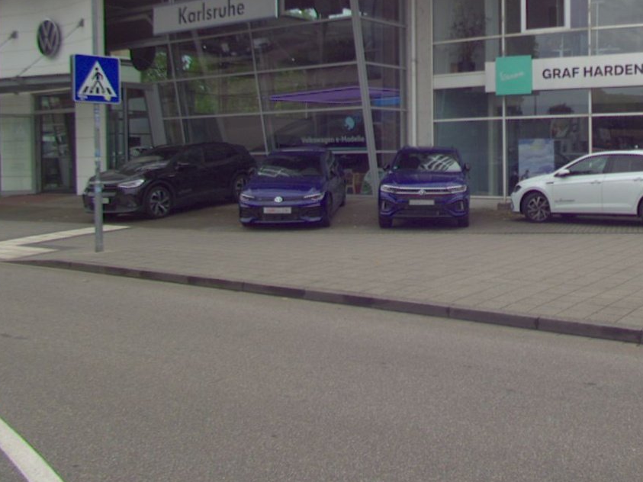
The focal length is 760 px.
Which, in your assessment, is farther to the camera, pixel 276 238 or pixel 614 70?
pixel 614 70

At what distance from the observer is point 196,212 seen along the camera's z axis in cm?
1958

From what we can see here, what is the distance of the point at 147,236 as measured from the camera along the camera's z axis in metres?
15.6

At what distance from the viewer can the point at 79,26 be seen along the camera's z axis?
2316 cm

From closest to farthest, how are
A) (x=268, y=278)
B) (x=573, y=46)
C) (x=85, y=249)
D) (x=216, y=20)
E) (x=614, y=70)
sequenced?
(x=268, y=278) < (x=85, y=249) < (x=614, y=70) < (x=573, y=46) < (x=216, y=20)

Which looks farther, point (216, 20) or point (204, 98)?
point (204, 98)

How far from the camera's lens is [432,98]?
19578 mm

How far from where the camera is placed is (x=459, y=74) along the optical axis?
18.9 meters

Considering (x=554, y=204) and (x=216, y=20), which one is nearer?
(x=554, y=204)

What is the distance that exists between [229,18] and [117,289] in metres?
11.0

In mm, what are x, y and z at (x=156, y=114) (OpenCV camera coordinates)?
(-4993, -3830, 24547)

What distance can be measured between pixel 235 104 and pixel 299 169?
3105 centimetres

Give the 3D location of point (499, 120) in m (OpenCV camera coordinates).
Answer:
(4.37, -2.86, 18.19)

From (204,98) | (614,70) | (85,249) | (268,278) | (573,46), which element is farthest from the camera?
(204,98)

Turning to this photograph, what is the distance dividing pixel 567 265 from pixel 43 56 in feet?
64.9

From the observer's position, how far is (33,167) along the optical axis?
25.8 meters

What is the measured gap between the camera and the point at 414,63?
19.8 meters

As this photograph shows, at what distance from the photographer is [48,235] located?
17009 millimetres

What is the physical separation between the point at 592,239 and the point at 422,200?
3.23 meters

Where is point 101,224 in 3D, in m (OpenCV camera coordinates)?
(-4.89, -0.42, 18.54)

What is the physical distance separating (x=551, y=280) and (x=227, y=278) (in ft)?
13.3

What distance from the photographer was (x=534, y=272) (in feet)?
30.4

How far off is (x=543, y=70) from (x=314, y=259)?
890cm
